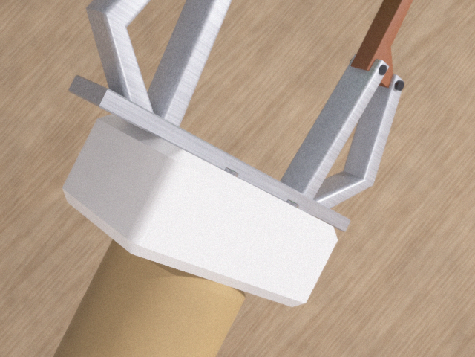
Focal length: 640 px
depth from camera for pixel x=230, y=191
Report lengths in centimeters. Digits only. 20.6
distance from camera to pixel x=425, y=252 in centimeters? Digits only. 115.5
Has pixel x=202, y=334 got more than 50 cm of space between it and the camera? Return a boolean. False
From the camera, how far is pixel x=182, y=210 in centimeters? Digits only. 19.6
